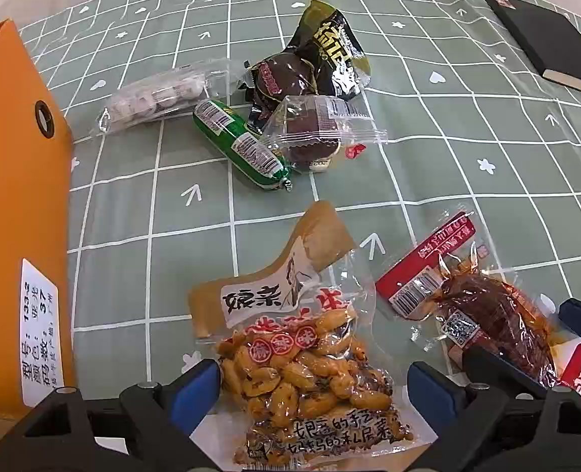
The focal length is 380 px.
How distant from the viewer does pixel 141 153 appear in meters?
0.24

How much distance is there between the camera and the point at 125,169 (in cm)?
23.1

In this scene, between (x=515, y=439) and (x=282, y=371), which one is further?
(x=282, y=371)

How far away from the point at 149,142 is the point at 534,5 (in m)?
0.53

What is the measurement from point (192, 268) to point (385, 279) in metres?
0.10

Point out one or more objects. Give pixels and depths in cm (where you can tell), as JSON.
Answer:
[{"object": "green sausage", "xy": [240, 145], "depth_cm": 20.6}, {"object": "clear peanut packet", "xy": [308, 376]}, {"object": "black-and-gold packet", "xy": [331, 54], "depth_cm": 22.9}]

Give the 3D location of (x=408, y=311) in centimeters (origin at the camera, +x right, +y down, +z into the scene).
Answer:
(5.7, 3.6, 17.4)

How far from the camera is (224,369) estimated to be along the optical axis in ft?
0.47

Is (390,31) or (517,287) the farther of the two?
(390,31)

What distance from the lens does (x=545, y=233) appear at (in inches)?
7.78

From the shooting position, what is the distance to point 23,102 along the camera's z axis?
16.9 cm

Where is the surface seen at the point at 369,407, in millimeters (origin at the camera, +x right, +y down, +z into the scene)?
(28, 62, 123)

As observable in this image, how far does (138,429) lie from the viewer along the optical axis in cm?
7.2

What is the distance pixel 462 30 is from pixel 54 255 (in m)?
0.41

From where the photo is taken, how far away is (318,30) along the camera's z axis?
0.745 ft

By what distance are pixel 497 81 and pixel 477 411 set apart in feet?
0.99

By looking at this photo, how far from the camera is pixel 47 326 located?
150 millimetres

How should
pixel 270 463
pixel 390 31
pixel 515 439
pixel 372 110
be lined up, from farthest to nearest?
pixel 390 31
pixel 372 110
pixel 270 463
pixel 515 439
